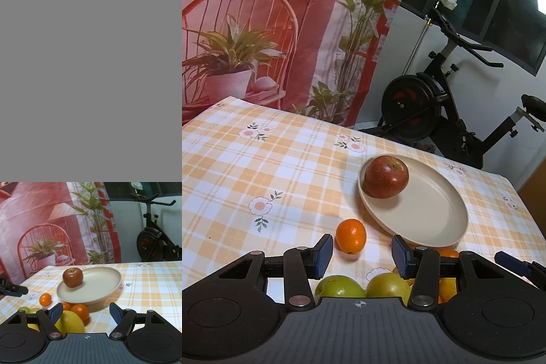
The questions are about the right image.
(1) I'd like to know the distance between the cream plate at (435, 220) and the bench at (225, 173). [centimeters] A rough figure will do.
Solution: 33 centimeters
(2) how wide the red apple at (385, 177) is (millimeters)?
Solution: 65 millimeters
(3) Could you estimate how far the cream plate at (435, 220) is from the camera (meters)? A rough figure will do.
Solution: 0.32 meters
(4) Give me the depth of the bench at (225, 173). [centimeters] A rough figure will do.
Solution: 26 centimeters
